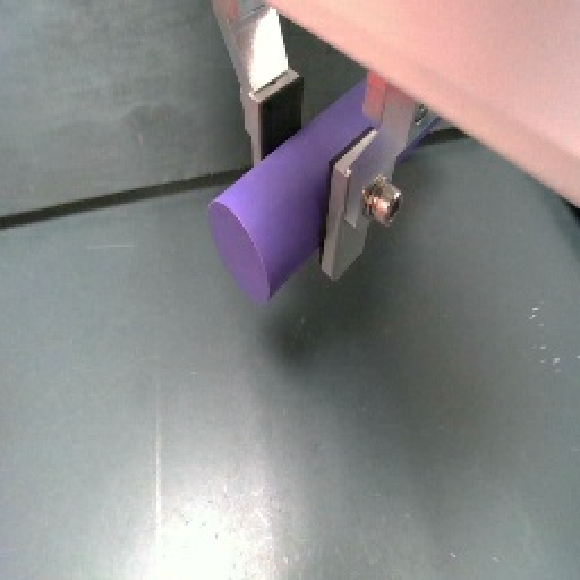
The spot at 413,191 has a depth from the camera of 0.229m.
Along the camera's viewing axis, the spot at 236,121 is 0.227m out.
Along the camera's viewing axis, the spot at 159,82 is 0.218m out.
